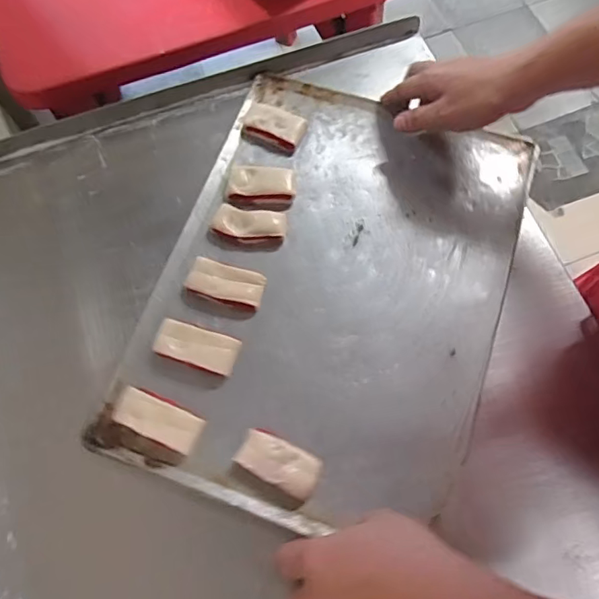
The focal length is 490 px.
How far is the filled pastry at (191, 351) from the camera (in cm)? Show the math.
Edges: (157, 332), (236, 360)
Physical size ≈ 7.9 cm
Apparent size = sqrt((236 - 157)^2 + (360 - 332)^2) = 84 px
Distance from the camera = focal length * physical size / apparent size = 490 * 7.9 / 84 = 46.1 cm
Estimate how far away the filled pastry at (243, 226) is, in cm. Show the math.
Edges: (211, 220), (286, 232)
Physical size ≈ 7.8 cm
Apparent size = sqrt((286 - 211)^2 + (232 - 220)^2) = 76 px
Distance from the camera = focal length * physical size / apparent size = 490 * 7.8 / 76 = 50.3 cm
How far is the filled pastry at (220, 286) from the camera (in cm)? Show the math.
Edges: (188, 272), (263, 294)
Physical size ≈ 7.7 cm
Apparent size = sqrt((263 - 188)^2 + (294 - 272)^2) = 78 px
Distance from the camera = focal length * physical size / apparent size = 490 * 7.7 / 78 = 48.4 cm
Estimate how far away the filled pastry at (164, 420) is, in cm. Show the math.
Edges: (117, 400), (197, 439)
Physical size ≈ 8.1 cm
Apparent size = sqrt((197 - 117)^2 + (439 - 400)^2) = 89 px
Distance from the camera = focal length * physical size / apparent size = 490 * 8.1 / 89 = 44.6 cm
